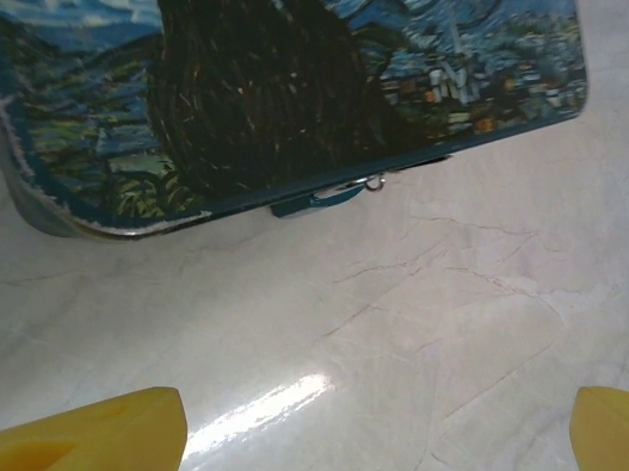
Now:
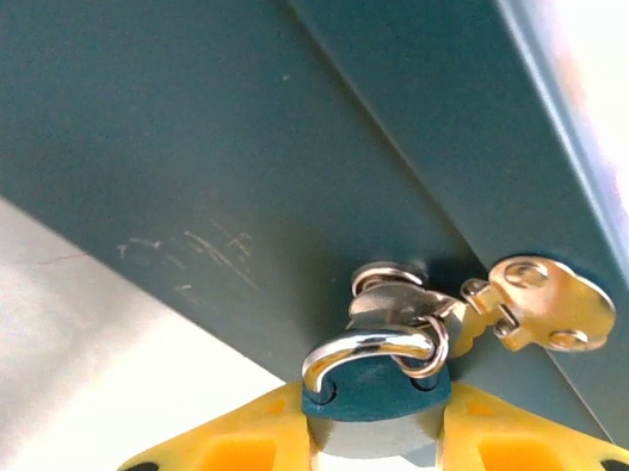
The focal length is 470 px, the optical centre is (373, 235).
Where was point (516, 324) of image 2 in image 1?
out of view
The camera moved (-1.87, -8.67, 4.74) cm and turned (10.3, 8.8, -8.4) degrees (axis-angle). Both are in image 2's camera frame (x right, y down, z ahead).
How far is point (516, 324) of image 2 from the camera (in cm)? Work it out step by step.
Match in image 1: out of view, so can't triangulate
Estimated depth ~ 7.2 cm
